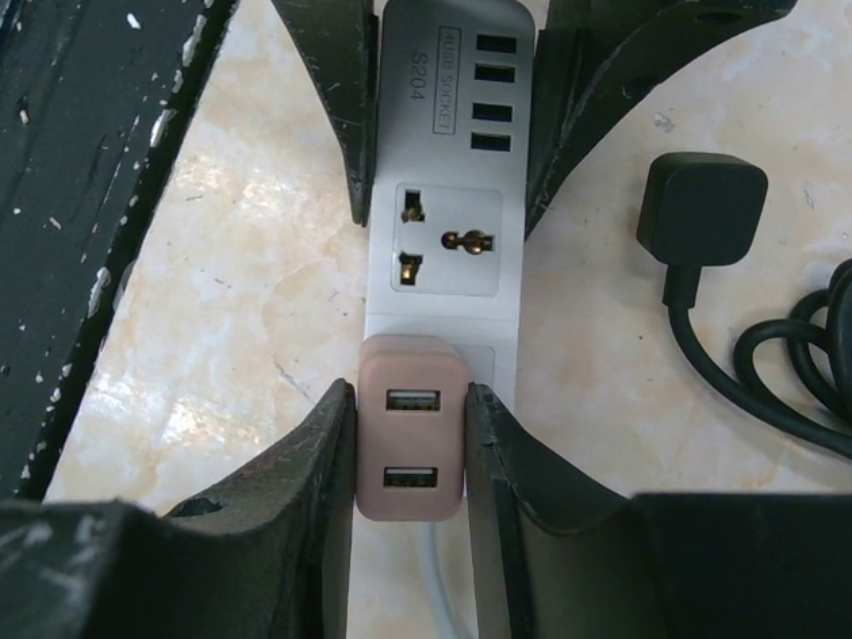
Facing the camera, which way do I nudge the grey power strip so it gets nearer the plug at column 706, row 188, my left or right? left
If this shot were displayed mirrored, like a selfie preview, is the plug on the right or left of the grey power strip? left
